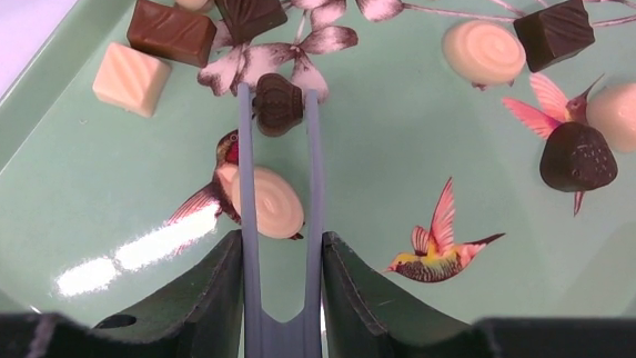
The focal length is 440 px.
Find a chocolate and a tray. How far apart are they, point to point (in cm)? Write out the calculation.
Chocolate: at (553, 35), depth ≈ 19.5 cm
Tray: at (42, 215), depth ≈ 19.9 cm
Offset across the image ≈ 24.8 cm
Depth offset = 19.9 - 19.5 = 0.4 cm
Straight-line distance = √(offset across the image² + depth offset²) = √(24.8² + 0.4²) = 24.8 cm
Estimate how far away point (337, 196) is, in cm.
20.6
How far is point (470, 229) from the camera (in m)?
0.210
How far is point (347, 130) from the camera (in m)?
0.205
